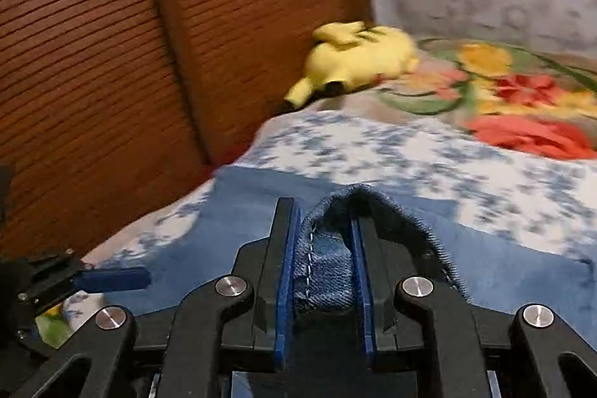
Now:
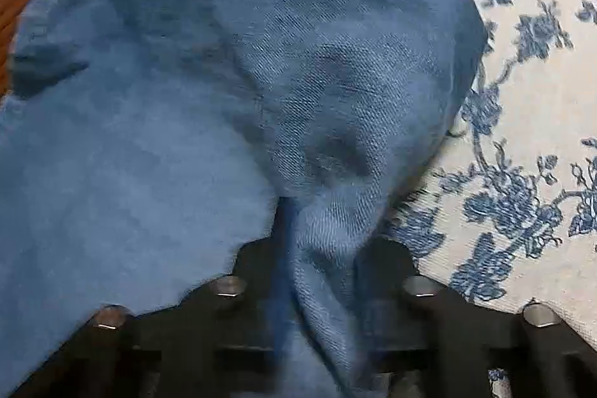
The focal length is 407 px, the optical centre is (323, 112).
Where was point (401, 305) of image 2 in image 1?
on the gripper
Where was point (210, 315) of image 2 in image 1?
on the gripper
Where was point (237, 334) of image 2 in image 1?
on the gripper
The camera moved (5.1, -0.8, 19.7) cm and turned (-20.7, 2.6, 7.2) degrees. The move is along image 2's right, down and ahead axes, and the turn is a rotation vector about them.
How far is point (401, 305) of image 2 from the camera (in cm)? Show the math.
Same point in image 1: it moves with the camera, so can't triangulate
Estimated depth: about 8.4 cm
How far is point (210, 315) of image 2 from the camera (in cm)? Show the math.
Same point in image 1: it moves with the camera, so can't triangulate
Estimated depth: about 7.3 cm
